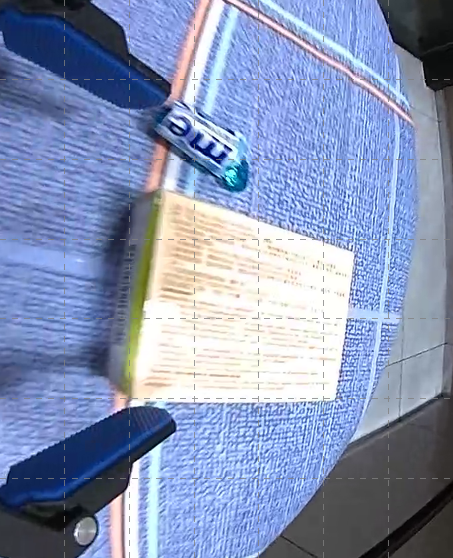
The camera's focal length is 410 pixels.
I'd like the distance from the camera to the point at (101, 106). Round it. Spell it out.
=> Sixteen centimetres
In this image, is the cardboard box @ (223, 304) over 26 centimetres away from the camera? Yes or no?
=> No
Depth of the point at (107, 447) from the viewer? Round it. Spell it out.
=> Nine centimetres
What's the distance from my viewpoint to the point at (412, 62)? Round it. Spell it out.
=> One hundred thirty centimetres
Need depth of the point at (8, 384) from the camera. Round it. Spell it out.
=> Fourteen centimetres
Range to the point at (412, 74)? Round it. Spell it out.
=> One hundred thirty centimetres
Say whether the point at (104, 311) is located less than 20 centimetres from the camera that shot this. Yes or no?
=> Yes
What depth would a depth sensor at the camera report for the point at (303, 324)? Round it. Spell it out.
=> Seventeen centimetres
